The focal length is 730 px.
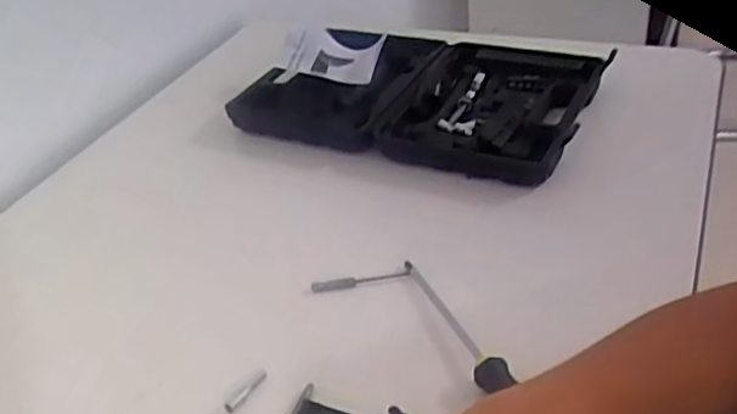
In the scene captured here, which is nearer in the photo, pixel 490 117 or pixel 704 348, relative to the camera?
pixel 704 348

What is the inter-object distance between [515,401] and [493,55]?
0.447 metres

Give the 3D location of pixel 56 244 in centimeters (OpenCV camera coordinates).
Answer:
(-23.4, 2.8, 54.8)

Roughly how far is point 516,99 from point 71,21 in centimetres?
52.2

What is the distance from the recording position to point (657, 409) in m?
0.370

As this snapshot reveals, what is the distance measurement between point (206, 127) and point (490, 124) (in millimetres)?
280

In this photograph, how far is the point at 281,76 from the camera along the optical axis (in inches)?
28.48

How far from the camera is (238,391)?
1.540 feet

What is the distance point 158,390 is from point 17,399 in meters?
0.087

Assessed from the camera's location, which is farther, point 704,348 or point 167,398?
point 167,398

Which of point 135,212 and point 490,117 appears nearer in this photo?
point 135,212

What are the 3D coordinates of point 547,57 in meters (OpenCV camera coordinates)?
(0.177, -0.147, 0.720)

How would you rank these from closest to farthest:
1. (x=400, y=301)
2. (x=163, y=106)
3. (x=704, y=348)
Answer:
1. (x=704, y=348)
2. (x=400, y=301)
3. (x=163, y=106)

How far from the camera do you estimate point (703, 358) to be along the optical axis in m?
0.381

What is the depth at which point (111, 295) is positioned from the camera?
53.9cm

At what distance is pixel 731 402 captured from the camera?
1.269ft

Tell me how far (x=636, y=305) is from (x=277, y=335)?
319 mm

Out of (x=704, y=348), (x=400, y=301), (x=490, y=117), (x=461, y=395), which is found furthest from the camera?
(x=490, y=117)

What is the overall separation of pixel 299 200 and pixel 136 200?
13.9 centimetres

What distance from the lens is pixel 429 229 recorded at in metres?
0.596

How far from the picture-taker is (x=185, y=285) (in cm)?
56.0

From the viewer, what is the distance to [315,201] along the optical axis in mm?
631

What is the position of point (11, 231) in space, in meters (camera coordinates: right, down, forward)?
(-0.261, 0.018, 0.534)
